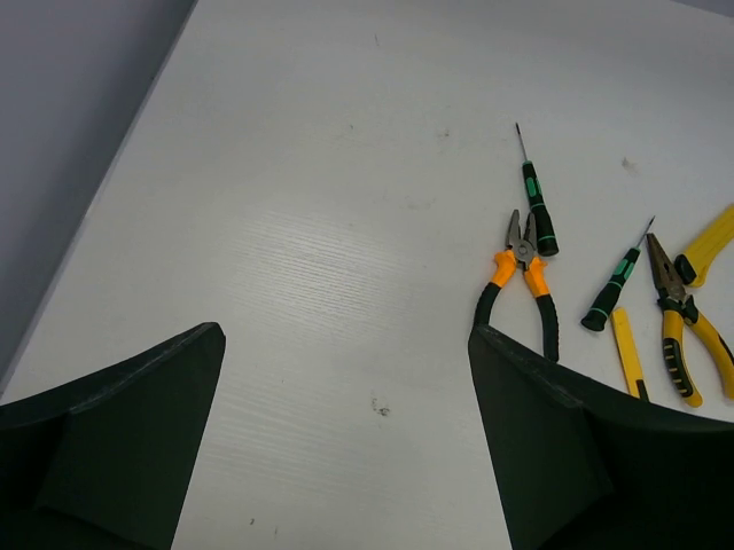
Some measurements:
Question: Distance the end effector must still advance to draw even with the black-green screwdriver at (604, 303)? Answer in a sentence.
Answer: The black-green screwdriver at (604, 303) is 6.1 in ahead.

Question: How far from the tips of my gripper is the pliers at (521, 249)? Answer in a sentence.
Answer: It's 11.8 in.

Question: left or right of the jaws: the black-green screwdriver at (604, 303)
Tell me briefly.
Answer: Right, judging by the image.

